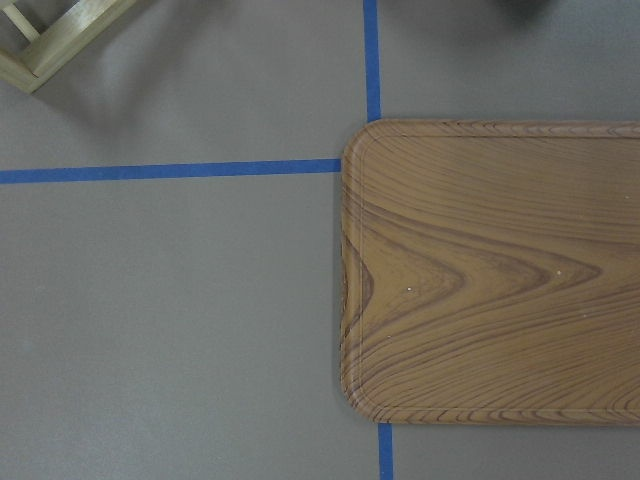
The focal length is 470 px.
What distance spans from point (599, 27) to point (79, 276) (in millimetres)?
421

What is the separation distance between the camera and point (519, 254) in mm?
328

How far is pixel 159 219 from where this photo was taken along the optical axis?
0.339 m

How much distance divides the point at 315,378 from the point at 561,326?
6.95 inches

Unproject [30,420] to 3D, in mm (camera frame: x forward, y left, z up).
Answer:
(337, 211, -129)

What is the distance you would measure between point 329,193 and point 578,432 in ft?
0.806

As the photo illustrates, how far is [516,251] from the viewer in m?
0.328

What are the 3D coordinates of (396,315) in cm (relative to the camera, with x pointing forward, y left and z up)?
(32.8, -5.4, -5.1)

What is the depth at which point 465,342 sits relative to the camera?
327 mm

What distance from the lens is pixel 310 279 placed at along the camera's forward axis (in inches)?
13.24

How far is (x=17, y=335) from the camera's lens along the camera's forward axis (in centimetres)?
33.9

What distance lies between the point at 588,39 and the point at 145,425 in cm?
42.6

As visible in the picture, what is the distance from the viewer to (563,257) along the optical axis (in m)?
0.328

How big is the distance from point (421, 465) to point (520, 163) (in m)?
0.226

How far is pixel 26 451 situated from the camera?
0.336 metres

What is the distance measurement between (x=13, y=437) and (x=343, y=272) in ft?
0.882

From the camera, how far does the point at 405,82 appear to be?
1.112ft

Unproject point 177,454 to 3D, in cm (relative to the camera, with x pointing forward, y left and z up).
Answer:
(33.4, 10.3, -15.2)
